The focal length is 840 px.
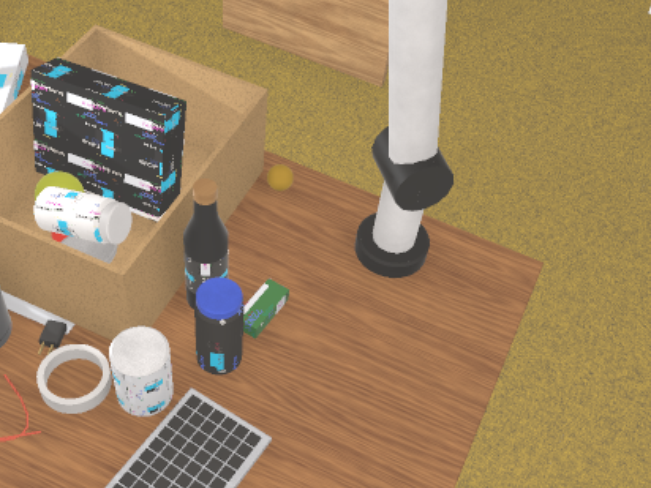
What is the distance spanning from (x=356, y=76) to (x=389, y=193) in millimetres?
1663

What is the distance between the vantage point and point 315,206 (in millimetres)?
1370

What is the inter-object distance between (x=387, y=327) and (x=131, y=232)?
0.415 meters

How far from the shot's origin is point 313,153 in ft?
8.376

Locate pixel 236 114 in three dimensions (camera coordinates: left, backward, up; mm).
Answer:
(139, -1332, 202)

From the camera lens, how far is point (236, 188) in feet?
4.307

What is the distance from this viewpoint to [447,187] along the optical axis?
1167 mm

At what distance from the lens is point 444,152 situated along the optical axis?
261.5 centimetres

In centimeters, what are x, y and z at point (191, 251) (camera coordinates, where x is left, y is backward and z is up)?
(17.6, -111.5, -1.0)

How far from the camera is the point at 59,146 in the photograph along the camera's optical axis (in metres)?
1.229

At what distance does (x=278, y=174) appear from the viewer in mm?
1352

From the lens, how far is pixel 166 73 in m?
1.333
